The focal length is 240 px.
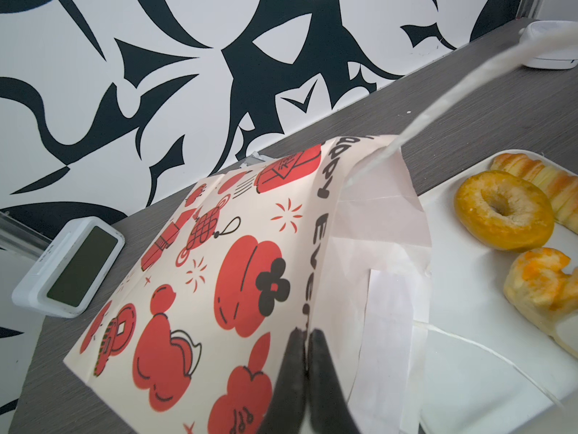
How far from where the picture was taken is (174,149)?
495 millimetres

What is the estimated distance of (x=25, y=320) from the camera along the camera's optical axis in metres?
0.464

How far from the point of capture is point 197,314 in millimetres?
148

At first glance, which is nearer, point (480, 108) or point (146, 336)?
point (146, 336)

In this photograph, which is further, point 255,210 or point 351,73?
point 351,73

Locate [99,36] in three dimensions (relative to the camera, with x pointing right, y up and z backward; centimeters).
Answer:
(-27.3, 24.4, -35.8)

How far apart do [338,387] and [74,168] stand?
57.1 cm

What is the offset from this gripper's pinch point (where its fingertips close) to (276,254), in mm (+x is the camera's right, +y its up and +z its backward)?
(-12, 29, -37)

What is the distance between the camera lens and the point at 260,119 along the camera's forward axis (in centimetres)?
50.9

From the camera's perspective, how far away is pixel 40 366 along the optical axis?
372 mm

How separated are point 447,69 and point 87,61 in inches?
25.71

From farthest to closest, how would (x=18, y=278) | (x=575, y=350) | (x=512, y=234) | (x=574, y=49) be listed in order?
(x=18, y=278) > (x=574, y=49) > (x=512, y=234) > (x=575, y=350)

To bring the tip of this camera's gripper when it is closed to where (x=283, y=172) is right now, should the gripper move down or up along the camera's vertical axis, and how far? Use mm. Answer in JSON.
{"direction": "up", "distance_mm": 77}

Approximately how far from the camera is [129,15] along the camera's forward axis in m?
0.353

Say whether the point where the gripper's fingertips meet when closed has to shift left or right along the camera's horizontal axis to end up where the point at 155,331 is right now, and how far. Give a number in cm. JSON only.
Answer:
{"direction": "left", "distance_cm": 9.1}

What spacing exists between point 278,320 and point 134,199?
537 millimetres

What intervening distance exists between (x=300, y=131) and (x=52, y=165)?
1.477 feet

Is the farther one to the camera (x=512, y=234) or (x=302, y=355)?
(x=512, y=234)

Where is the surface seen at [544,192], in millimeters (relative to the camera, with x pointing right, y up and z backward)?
(295, 26, -258)

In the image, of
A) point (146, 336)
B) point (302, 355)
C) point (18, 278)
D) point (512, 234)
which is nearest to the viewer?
point (302, 355)

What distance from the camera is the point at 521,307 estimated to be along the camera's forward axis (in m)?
0.215

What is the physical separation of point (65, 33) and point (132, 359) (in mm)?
423

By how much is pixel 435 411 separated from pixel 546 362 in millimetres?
105

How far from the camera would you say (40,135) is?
0.413 metres

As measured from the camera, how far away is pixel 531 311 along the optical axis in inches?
8.10

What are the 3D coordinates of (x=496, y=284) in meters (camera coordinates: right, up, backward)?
(0.221, -0.067, -0.245)

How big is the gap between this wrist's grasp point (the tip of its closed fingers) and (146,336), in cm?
12.6
